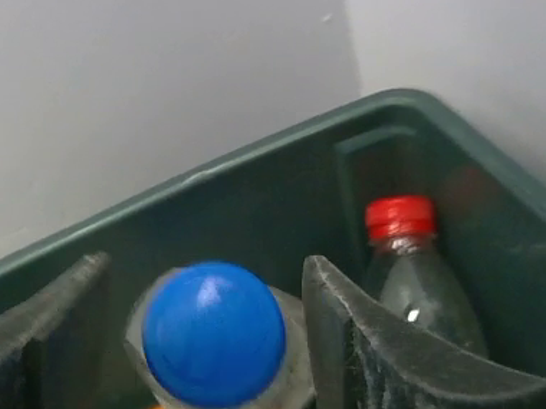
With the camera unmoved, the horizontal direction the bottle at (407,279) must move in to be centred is left.
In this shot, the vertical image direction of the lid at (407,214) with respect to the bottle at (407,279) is up.
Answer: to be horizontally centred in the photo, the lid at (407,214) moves left.
